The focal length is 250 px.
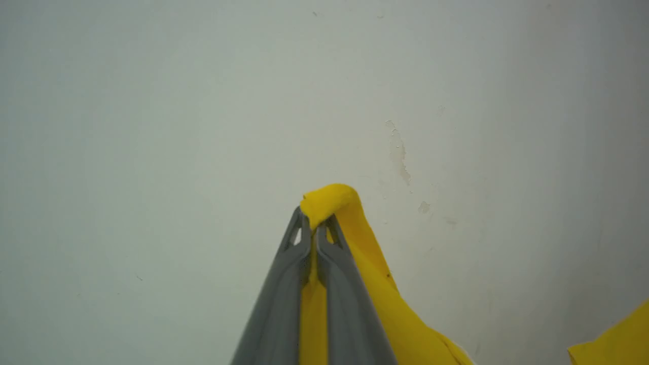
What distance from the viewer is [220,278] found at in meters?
0.310

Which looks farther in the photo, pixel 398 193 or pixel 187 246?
pixel 398 193

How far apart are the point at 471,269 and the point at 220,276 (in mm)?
343

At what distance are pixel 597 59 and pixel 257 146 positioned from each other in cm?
57.8

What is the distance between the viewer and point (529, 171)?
1.229ft

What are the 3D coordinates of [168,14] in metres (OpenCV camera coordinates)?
(-0.193, -0.203, 0.304)

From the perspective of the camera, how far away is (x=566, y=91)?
15.73 inches

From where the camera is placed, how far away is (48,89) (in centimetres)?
28.7

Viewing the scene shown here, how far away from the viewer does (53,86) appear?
0.955ft

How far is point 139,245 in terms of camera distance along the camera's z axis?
0.971ft

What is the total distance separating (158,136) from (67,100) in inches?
4.71

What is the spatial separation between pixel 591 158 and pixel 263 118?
0.546m

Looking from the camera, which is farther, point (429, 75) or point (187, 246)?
point (429, 75)

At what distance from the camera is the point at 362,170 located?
348 mm

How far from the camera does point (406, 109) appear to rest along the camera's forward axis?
0.356 m

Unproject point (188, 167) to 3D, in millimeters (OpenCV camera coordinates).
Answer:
(-165, -12, 307)

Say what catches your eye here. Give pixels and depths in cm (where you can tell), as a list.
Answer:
- shirt (375,274)
- pale wall (151,127): 30.2 cm
